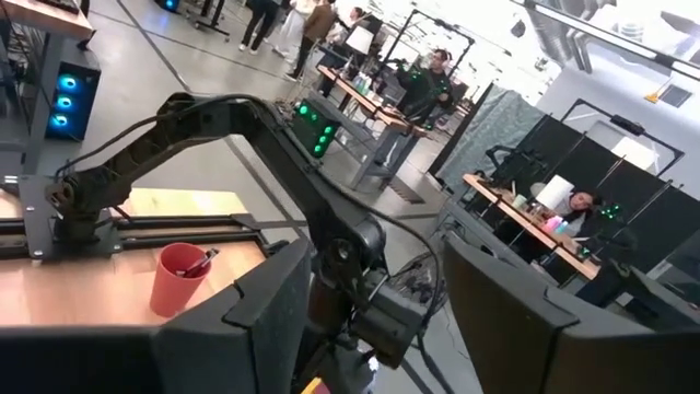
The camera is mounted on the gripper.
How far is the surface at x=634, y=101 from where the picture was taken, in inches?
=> 164 inches
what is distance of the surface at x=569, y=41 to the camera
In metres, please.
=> 4.48 metres
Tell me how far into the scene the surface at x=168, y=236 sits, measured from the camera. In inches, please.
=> 29 inches
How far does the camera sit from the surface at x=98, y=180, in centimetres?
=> 54 centimetres
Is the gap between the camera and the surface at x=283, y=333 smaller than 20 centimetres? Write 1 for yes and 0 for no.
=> 1
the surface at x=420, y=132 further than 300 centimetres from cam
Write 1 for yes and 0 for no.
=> 1
